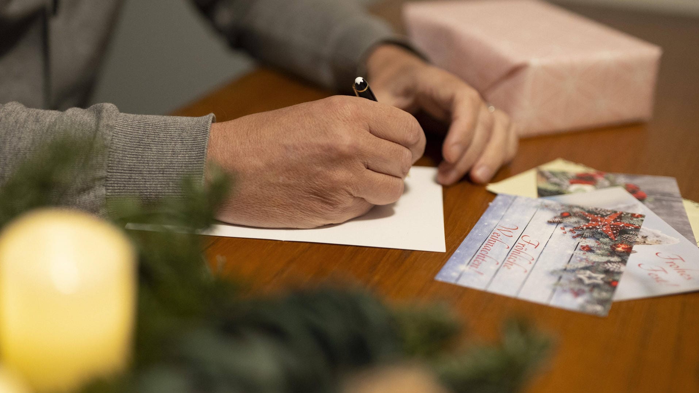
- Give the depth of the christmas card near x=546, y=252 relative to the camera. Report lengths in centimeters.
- Approximately 43.3 centimeters.
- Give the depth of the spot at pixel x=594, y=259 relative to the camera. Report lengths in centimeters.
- Approximately 42.5 centimeters.
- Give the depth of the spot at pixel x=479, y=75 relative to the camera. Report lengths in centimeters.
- Approximately 62.6 centimeters.
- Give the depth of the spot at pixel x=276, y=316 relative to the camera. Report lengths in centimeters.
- Approximately 26.6 centimeters.
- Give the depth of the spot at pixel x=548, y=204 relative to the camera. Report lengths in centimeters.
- Approximately 49.0 centimeters.
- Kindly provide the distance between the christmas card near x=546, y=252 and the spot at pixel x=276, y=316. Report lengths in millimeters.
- Close to 221 millimeters.
